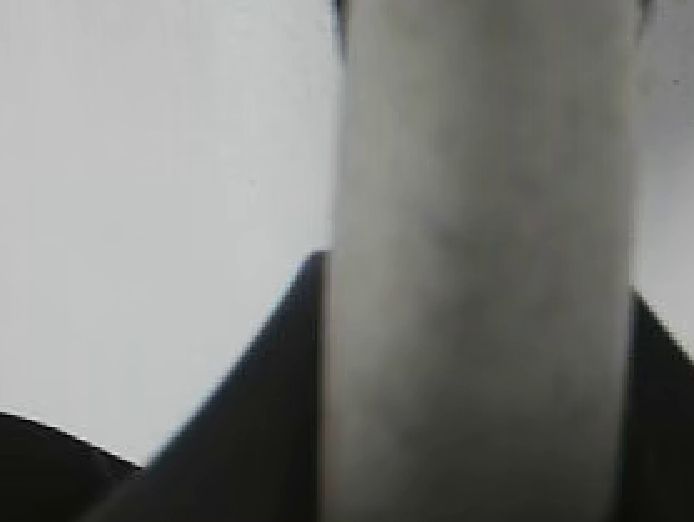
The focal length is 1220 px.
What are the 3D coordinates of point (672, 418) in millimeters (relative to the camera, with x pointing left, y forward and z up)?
(-23, 87, -11)

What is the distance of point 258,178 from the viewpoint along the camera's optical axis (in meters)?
0.241

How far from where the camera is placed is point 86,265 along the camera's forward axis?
0.848ft

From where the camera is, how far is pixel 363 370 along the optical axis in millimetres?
83

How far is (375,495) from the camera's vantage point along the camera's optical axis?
83mm

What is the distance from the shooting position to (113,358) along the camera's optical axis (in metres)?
0.275

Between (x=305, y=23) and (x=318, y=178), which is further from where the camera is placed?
(x=318, y=178)

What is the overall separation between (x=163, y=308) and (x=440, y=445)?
19.0 centimetres

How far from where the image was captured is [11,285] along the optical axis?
26.3cm

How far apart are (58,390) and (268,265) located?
0.195 feet

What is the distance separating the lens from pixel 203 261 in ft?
0.839

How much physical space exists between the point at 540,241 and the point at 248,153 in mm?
165

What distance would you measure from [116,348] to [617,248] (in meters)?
0.204

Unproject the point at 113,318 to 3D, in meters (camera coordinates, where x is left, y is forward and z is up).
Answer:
(0.048, 0.267, -0.011)

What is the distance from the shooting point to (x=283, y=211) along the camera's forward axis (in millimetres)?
246

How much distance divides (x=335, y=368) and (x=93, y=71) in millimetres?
155

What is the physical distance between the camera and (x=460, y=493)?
8.0 centimetres

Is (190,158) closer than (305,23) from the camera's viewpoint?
No

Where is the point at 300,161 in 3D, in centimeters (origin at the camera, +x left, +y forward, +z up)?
(0.9, 23.8, 1.9)
